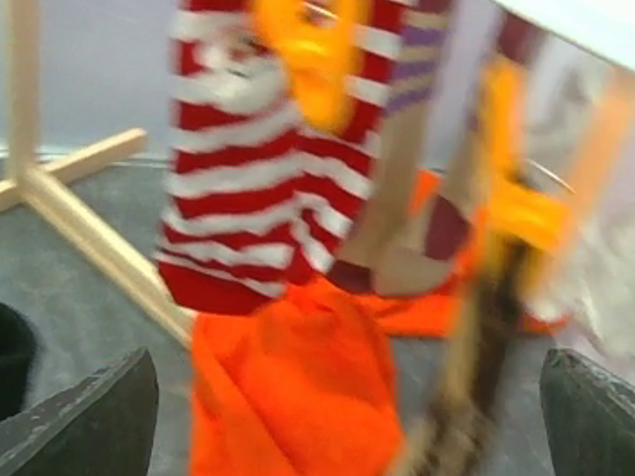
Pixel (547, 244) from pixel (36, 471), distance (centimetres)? Just about 12.7 cm.
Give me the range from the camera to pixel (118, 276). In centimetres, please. Pixel (118, 276) sits about 66.3 cm away.
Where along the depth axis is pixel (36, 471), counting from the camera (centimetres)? Somewhere near 9.2 cm.
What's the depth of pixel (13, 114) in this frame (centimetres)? It's roughly 65.7 cm from the lens.
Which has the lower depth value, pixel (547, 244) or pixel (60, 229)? Closer: pixel (547, 244)
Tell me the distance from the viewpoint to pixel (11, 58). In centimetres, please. It's 61.8 cm away.
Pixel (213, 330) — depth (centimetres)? About 59.5 cm.
